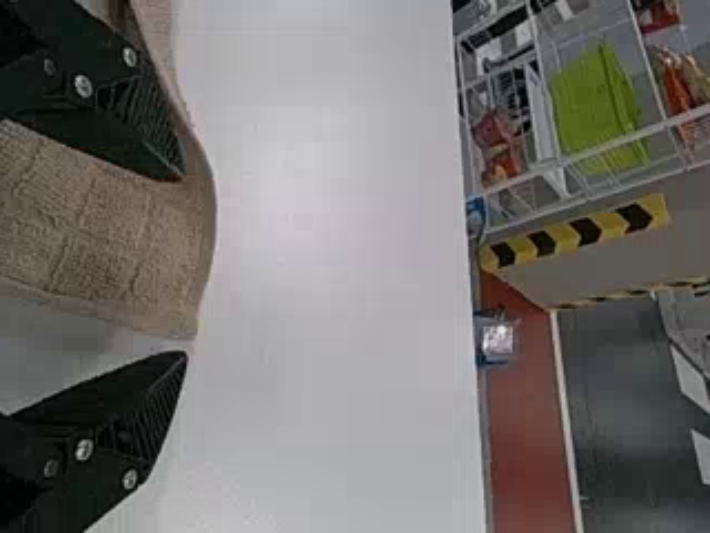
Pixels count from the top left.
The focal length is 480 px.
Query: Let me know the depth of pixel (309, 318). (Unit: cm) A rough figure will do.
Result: 28 centimetres
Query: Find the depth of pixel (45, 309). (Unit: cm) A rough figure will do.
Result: 18 centimetres
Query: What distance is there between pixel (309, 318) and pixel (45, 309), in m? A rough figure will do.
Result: 0.13 metres
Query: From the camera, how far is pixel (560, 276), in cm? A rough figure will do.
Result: 237 centimetres
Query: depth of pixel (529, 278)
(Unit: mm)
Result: 2414 millimetres
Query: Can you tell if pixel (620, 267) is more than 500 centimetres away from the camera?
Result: no
